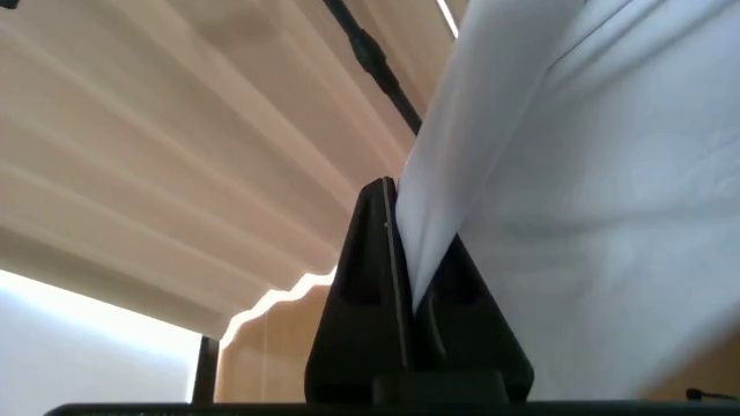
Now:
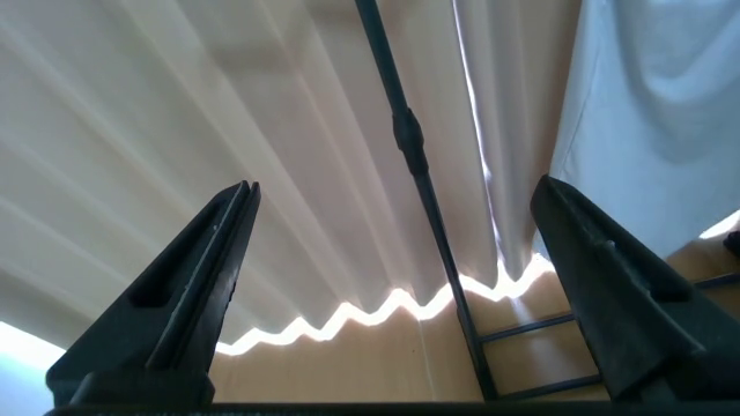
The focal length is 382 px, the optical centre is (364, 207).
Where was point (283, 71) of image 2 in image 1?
[264, 29]
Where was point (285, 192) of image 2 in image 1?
[298, 144]
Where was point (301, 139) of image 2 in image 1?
[298, 91]
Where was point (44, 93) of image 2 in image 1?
[77, 99]
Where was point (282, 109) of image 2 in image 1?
[273, 66]
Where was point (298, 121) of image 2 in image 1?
[291, 75]
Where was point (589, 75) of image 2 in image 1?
out of view
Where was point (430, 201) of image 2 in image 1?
[411, 115]
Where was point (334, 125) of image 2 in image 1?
[324, 70]
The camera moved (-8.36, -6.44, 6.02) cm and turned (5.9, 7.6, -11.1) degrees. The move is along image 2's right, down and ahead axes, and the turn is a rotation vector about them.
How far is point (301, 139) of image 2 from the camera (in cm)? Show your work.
Same point in image 1: (298, 91)
Lens distortion: small
With the camera's turn undone = (298, 91) rotated by (-5.9, -7.6, 11.1) degrees = (267, 115)
Disparity in x = 267 − 301 = -34 px
Pixels from centre = 267 − 364 = -97 px
Depth = (focal length × move right − pixels from centre × move ahead) / disparity = (382 × (-8.36) − (-97) × 6.02) / (-34) = (-3193.52 − (-583.94)) / (-34) = -2609.58 / (-34) = 76.8 cm
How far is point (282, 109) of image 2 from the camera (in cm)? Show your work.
Same point in image 1: (273, 66)
Lens distortion: small
With the camera's turn undone = (273, 66) rotated by (-5.9, -7.6, 11.1) degrees = (248, 85)
Disparity in x = 248 − 282 = -34 px
Pixels from centre = 248 − 364 = -116 px
Depth = (focal length × move right − pixels from centre × move ahead) / disparity = (382 × (-8.36) − (-116) × 6.02) / (-34) = (-3193.52 − (-698.32)) / (-34) = -2495.2 / (-34) = 73.4 cm
